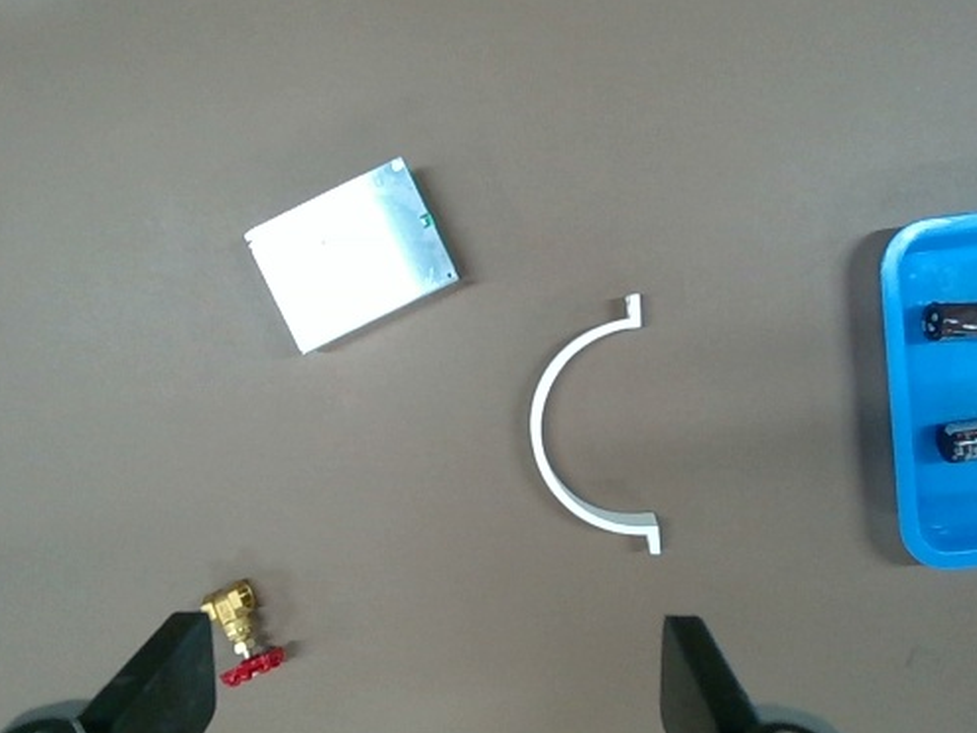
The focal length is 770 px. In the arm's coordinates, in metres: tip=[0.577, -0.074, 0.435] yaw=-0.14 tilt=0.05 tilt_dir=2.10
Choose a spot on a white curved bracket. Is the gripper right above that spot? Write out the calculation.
White curved bracket: at (625, 523)
Spot straight below the gripper: (491, 420)
Offset right in the picture ≈ 0.102 m
Offset up in the picture ≈ -0.080 m
Picture right, in the arm's axes = (cos(yaw), sin(yaw)) = (cos(-0.14), sin(-0.14)) = (0.990, -0.140)
Picture up, in the arm's axes = (-sin(yaw), cos(yaw)) = (0.140, 0.990)
Move = offset right × picture right + offset up × picture up = 0.102 × (0.990, -0.140) + (-0.080) × (0.140, 0.990) = (0.090, -0.093) m
Goal = tip + move = (0.577, -0.074) + (0.090, -0.093) = (0.667, -0.167) m
Length of the move = √(0.090² + (-0.093)²) = 0.129 m
Lined up (within 0.02 m)? 0.129 ≥ 0.02, so no
